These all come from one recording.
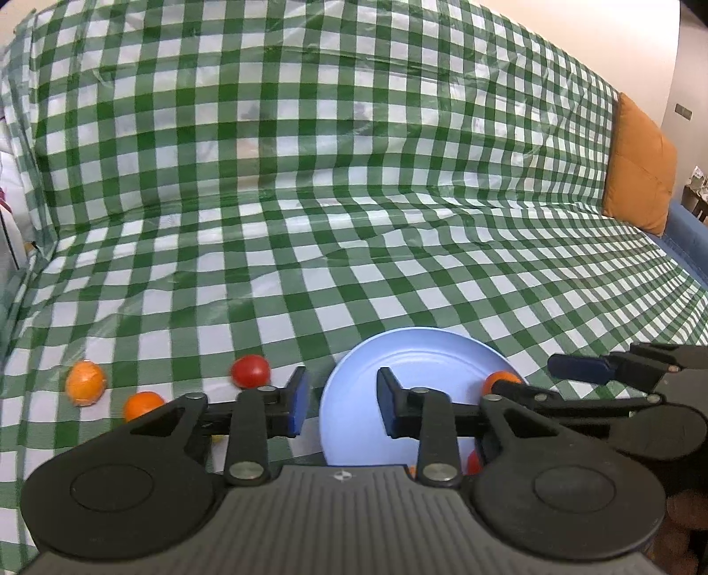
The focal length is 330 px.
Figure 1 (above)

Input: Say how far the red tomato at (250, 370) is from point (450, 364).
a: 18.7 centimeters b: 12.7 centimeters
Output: a: 18.7 centimeters
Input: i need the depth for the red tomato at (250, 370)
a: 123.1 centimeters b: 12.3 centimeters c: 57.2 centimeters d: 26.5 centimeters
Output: d: 26.5 centimeters
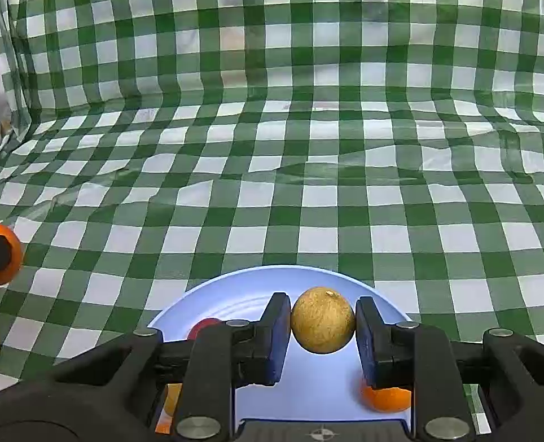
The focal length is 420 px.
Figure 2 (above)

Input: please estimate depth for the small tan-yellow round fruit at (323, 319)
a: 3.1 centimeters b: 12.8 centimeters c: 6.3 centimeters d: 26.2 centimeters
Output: b: 12.8 centimeters
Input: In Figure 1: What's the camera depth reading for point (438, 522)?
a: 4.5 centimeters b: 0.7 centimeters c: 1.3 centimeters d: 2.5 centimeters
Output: a: 4.5 centimeters
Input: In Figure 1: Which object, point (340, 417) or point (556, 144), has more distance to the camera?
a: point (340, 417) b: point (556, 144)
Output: b: point (556, 144)
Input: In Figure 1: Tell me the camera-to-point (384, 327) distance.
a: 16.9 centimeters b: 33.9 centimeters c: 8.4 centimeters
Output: b: 33.9 centimeters
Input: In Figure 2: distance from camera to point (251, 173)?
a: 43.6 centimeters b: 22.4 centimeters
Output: a: 43.6 centimeters
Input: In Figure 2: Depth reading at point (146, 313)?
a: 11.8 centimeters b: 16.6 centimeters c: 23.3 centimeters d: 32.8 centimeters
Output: d: 32.8 centimeters
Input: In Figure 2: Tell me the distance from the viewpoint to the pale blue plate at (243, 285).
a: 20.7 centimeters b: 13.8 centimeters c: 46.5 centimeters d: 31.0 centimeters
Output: d: 31.0 centimeters
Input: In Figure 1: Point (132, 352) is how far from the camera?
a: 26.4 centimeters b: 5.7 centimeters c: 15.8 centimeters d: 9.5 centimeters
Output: a: 26.4 centimeters
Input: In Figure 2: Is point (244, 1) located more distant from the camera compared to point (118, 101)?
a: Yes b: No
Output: b: No
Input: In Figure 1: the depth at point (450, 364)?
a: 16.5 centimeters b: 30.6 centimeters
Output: b: 30.6 centimeters
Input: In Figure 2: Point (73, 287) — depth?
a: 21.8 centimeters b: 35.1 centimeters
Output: b: 35.1 centimeters
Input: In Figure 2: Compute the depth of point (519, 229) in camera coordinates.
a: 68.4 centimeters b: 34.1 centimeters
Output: b: 34.1 centimeters
